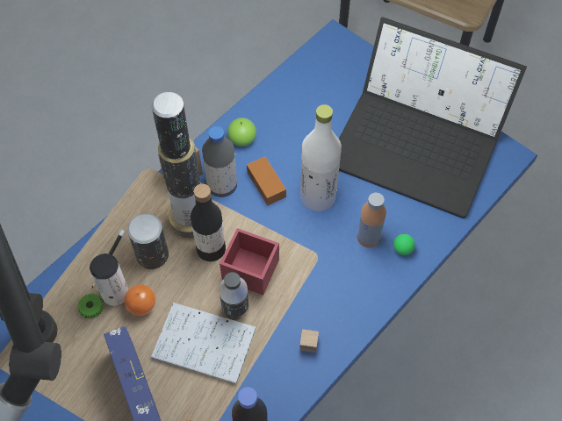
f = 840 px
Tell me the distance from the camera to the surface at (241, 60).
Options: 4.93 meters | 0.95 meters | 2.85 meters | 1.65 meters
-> 2.85 meters
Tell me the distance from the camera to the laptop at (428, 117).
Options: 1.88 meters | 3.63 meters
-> 1.88 meters
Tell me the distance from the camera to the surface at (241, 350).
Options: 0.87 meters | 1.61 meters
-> 1.61 meters
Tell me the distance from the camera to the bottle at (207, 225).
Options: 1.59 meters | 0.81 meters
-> 1.59 meters
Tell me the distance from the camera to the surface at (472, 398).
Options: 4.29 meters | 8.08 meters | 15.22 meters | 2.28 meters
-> 2.28 meters
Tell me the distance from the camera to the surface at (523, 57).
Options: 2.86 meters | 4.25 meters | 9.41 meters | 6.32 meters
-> 2.86 meters
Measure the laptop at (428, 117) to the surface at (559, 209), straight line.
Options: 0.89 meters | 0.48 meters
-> 0.89 meters
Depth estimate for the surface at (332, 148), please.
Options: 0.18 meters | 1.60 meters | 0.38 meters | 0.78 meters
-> 1.60 meters
